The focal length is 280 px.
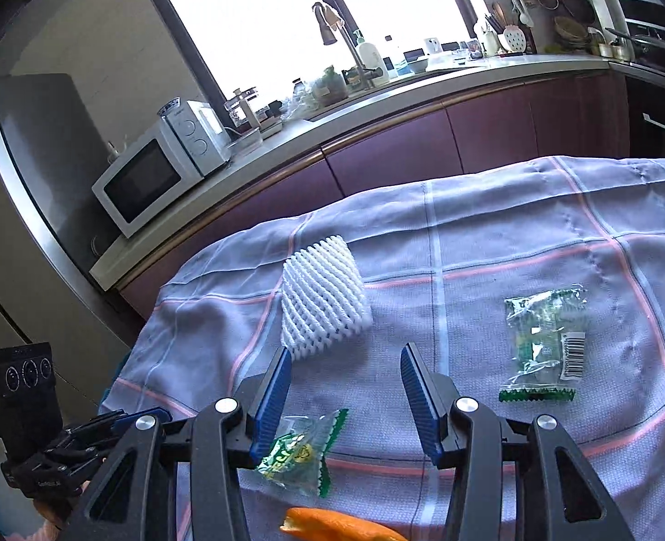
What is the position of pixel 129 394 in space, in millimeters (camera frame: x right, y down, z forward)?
(-282, 165, 284)

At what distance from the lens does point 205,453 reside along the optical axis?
5.6cm

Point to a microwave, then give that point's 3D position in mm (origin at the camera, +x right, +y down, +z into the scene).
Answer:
(159, 167), at (-540, -325, 715)

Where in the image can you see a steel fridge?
(31, 149)

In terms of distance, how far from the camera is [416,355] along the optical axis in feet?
0.346

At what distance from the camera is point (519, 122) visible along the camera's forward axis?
64.0cm

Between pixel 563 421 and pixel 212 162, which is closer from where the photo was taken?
pixel 563 421

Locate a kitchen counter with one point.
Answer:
[388, 89]

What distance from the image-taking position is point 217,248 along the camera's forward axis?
45.2cm

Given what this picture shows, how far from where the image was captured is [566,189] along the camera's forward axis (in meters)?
0.205

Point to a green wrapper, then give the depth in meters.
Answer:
(296, 452), 0.137 meters

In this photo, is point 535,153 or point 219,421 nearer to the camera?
point 219,421

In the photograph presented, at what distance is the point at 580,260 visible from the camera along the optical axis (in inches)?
6.15

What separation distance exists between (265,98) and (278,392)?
1.287m

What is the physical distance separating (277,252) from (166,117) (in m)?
0.683

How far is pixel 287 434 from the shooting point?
170 millimetres

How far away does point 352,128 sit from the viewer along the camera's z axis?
1.972 feet

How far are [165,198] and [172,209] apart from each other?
0.348 feet

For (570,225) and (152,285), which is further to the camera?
(152,285)

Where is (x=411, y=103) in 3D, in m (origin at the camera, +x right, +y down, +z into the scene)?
(0.188, -0.415, 0.587)

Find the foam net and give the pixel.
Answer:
(322, 303)

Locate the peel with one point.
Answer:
[343, 535]

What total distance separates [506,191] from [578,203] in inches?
3.20
